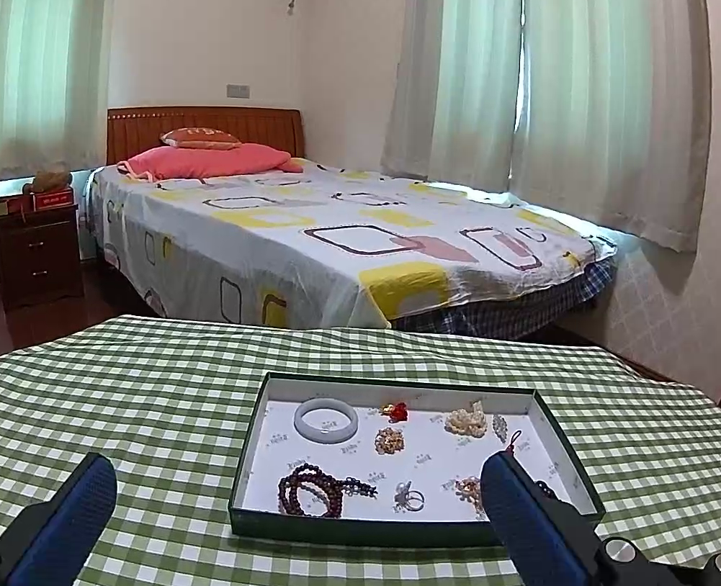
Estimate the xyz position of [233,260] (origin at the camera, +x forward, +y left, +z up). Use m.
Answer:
(0.995, 0.292, 0.078)

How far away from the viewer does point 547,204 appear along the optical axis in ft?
5.985

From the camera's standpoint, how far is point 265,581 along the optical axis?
0.273 meters

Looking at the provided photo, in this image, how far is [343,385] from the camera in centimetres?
49.9

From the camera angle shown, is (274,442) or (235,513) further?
(274,442)

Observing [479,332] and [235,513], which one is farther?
[479,332]

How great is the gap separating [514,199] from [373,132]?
101.3 centimetres

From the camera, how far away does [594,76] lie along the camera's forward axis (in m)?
1.517

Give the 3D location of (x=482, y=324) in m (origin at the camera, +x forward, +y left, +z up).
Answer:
(1.043, -0.296, -0.071)

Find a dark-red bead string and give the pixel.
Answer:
(311, 494)

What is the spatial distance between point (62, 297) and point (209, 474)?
2.029m

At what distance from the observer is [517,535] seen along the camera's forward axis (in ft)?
0.293

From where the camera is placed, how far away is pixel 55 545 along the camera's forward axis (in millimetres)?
63

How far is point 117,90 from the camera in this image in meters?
2.096

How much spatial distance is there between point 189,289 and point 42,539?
1211 mm

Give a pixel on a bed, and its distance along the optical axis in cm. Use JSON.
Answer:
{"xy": [336, 244], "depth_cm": 92.6}

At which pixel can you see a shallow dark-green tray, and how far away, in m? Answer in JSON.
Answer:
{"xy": [563, 445], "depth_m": 0.423}

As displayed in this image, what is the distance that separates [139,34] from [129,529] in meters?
2.712

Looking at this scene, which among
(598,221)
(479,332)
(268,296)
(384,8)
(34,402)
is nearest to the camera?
(34,402)

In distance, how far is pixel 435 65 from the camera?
80.52 inches
